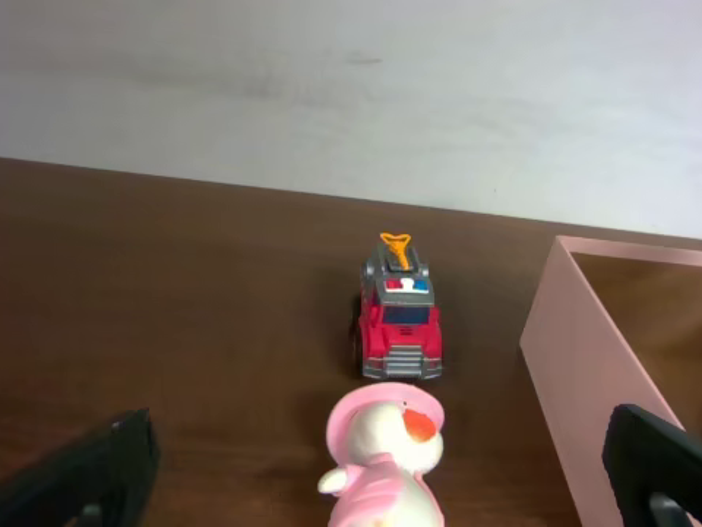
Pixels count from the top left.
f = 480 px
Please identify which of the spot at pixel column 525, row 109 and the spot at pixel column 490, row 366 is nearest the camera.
The closer one is the spot at pixel column 490, row 366.

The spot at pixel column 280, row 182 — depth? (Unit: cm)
It's 63.3 cm away.

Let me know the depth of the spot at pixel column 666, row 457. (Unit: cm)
It's about 7.2 cm away.

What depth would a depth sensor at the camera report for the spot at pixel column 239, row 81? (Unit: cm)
The camera is 57.4 cm from the spot at pixel column 239, row 81.

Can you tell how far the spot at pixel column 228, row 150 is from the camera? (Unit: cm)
The depth is 61.8 cm.

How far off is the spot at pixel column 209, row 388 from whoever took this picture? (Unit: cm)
Depth: 32.8 cm.

